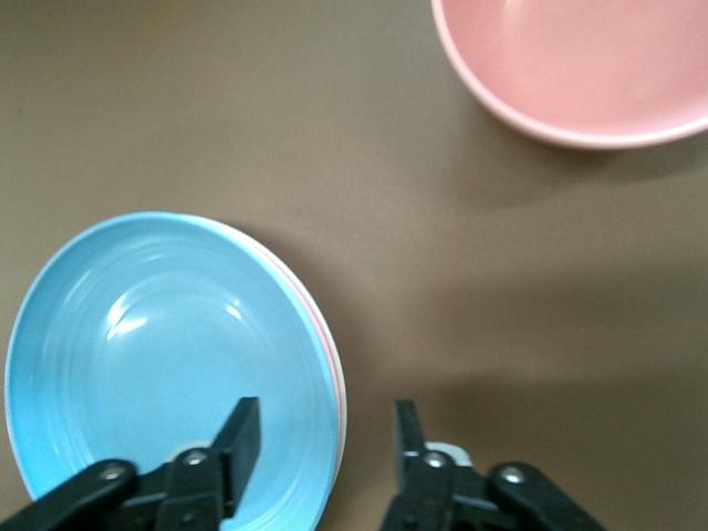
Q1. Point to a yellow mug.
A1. No yellow mug in view, so I can't say.

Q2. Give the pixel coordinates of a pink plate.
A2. [329, 352]

